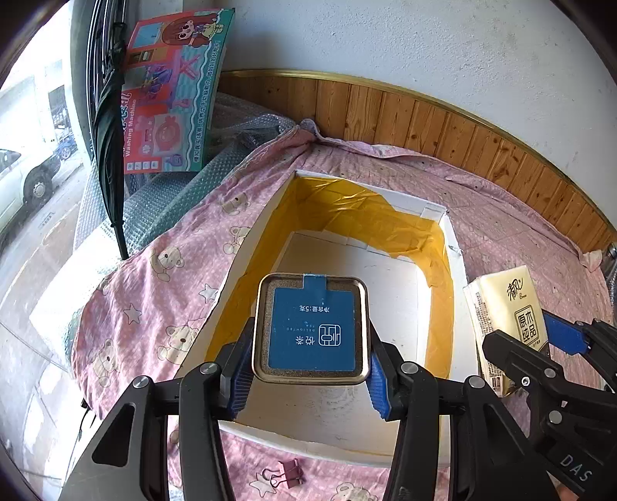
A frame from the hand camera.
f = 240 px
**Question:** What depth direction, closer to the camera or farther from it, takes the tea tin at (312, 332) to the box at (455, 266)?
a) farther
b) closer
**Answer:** a

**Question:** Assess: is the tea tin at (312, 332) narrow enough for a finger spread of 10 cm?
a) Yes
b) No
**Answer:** a

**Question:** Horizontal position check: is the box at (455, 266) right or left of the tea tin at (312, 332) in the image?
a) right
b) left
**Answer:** a

